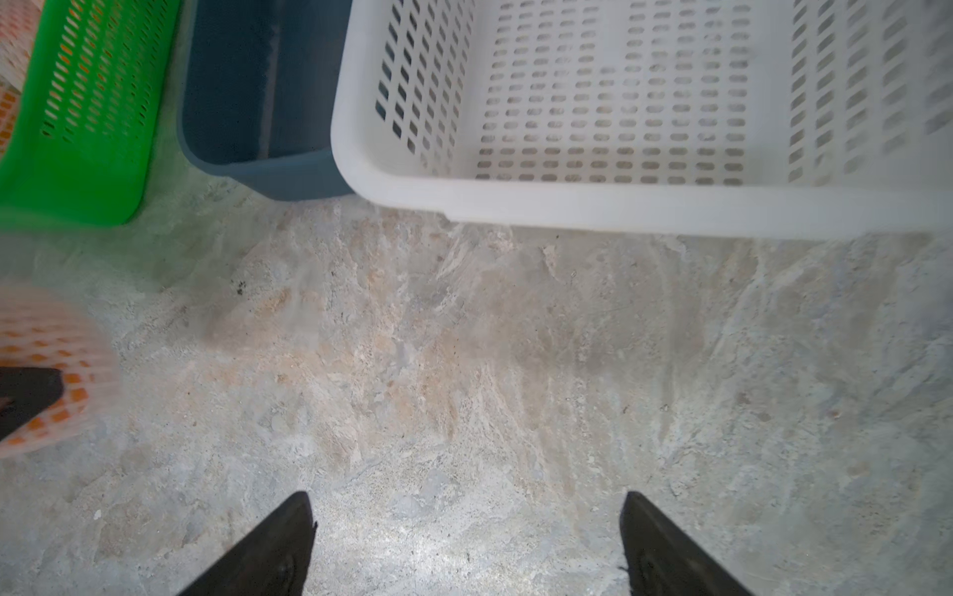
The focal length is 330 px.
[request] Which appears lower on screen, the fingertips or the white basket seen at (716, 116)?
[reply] the fingertips
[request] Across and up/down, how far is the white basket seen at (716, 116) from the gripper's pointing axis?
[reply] 163 mm right, 98 mm up
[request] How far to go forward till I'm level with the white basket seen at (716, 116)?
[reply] 185 mm
